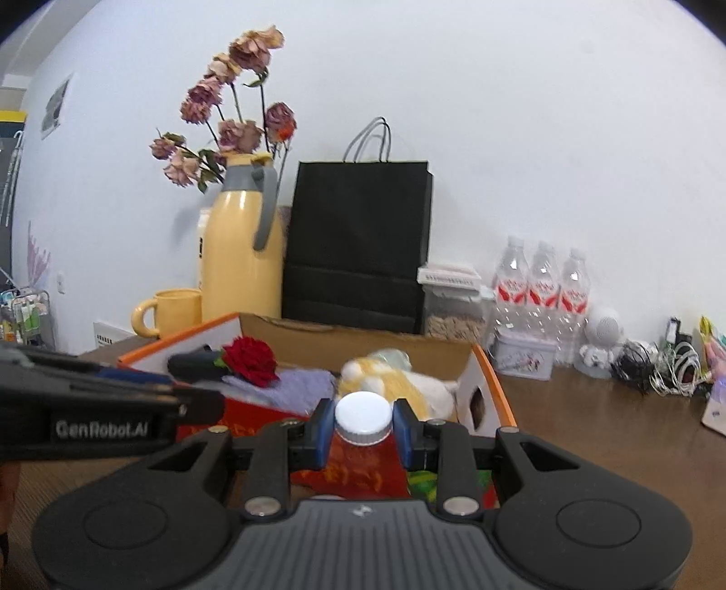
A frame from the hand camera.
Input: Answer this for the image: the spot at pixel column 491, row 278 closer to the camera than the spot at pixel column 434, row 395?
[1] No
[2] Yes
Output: 1
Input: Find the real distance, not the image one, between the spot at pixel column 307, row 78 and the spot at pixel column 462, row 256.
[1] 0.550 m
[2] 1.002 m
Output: 1
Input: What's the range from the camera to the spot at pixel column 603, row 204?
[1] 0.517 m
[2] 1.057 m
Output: 1
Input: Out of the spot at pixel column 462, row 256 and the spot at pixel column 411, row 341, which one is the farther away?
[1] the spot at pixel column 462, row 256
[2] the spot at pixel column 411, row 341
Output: 1
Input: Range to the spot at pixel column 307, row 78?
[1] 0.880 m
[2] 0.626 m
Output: 2
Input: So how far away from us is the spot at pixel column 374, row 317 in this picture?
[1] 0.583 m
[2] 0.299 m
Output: 1
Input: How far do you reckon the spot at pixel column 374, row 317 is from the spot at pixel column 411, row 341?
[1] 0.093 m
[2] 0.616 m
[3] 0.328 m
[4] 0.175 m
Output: 4
